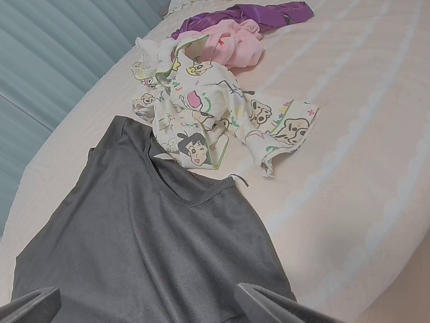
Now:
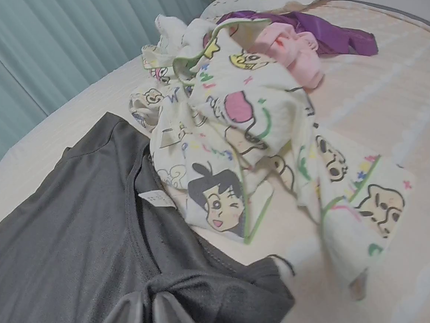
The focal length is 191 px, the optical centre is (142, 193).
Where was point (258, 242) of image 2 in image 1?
[222, 167]
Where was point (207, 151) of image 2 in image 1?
[183, 125]
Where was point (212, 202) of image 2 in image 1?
[191, 150]
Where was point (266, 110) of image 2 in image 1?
[206, 98]
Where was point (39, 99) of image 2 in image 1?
[40, 117]
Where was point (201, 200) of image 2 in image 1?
[185, 151]
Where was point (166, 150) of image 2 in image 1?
[163, 131]
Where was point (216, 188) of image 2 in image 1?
[191, 143]
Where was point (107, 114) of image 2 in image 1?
[116, 117]
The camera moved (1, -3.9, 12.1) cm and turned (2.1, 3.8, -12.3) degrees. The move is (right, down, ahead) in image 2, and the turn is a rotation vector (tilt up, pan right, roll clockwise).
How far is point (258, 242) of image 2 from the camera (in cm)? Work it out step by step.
Match in image 1: (222, 167)
Lens distortion: too large to triangulate
Depth by eye: about 12.0 cm
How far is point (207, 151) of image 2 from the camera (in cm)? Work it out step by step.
Match in image 1: (183, 125)
Lens distortion: small
Without the rotation = (183, 125) rotated by (-2.1, -3.8, 12.3) degrees = (182, 142)
Disparity in x = 182 - 207 = -25 px
Pixels from centre = 182 - 142 = 40 px
Depth = (focal length * move right - pixels from centre * move ahead) / disparity = (191 * 1 - 40 * 12.1) / (-25) = (191 - 484) / (-25) = -293 / (-25) = 11.7 cm
